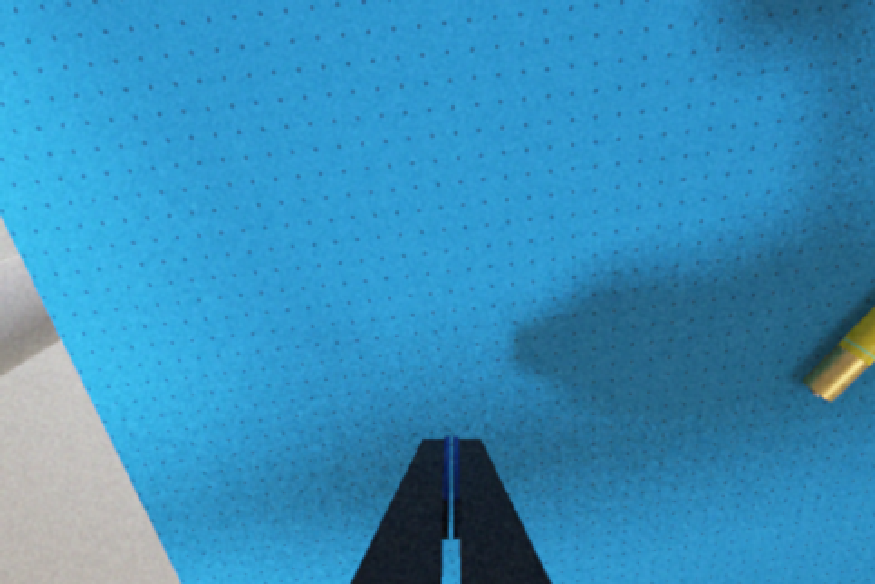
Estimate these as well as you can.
On the wrist cam picture, the battery at (x=863, y=345) is away from where the fingers aim, vertically, by 0.005m up.
Distance from the fingertips to the surface at (x=513, y=129): 0.116m.
The remaining forward travel before the fingers are even with the battery at (x=863, y=345) is 0.064m.
